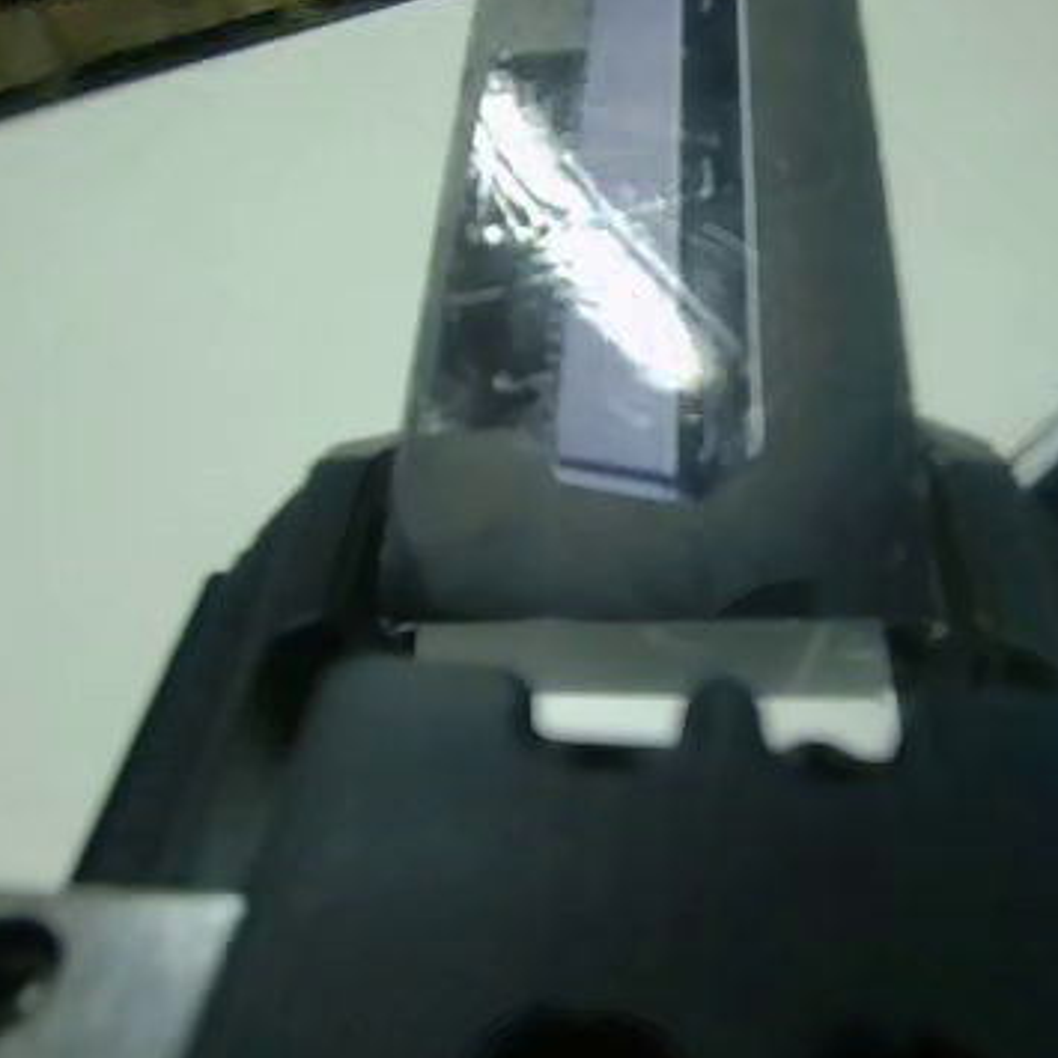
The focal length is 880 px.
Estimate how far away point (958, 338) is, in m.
0.356
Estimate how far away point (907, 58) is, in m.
0.532
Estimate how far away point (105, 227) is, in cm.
42.7
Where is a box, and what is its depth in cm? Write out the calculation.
Pixel: (660, 421)
Opposite edges: (433, 268), (892, 268)
Apparent size = 892 − 433 = 459 px
Actual size ≈ 5.3 cm
Depth = focal length × actual size ÷ apparent size = 880 × 5.3 ÷ 459 = 10.2 cm
